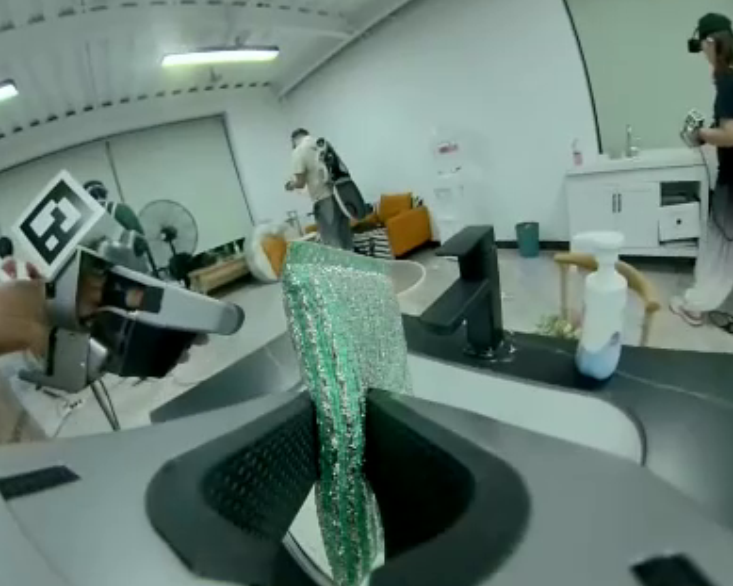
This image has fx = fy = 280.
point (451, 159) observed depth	2.52 m
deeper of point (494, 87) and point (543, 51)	Point (494, 87)
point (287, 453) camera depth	0.09 m
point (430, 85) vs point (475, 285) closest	Point (475, 285)
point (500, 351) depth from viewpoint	0.40 m
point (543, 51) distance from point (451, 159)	1.30 m
